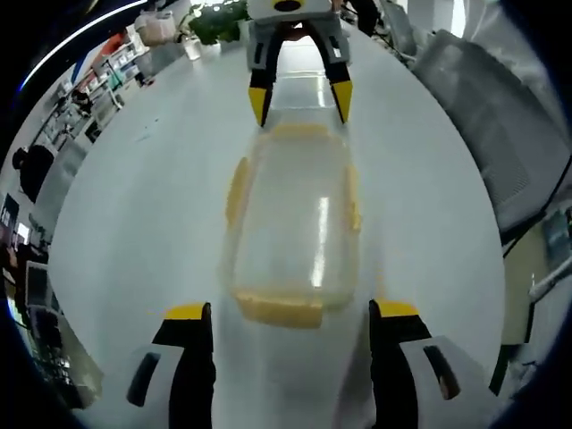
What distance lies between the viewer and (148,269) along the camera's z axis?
16.5 cm

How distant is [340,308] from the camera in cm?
13.1

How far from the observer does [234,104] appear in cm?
27.4

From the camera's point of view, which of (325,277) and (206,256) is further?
(206,256)

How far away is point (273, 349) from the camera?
12.3 centimetres

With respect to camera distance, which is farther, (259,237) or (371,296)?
(259,237)

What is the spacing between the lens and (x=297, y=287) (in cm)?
14.3

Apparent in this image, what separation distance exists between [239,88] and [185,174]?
0.708ft

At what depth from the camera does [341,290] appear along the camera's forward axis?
0.138 m

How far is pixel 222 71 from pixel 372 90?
1.299ft

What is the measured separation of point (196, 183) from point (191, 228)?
0.058m

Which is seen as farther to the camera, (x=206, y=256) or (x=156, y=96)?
(x=156, y=96)

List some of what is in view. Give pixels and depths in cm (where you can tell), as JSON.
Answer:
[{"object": "clear container", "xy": [293, 228]}, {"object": "white table", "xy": [143, 206], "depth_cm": 20.6}]

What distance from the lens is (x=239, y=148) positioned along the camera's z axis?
8.60 inches

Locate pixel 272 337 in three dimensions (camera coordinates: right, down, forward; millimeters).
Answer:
(-15, 97, 128)

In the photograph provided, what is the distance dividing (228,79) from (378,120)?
0.348 metres

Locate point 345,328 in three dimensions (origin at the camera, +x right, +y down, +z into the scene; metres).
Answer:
(0.042, 0.088, 0.124)

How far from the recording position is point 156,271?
163 millimetres
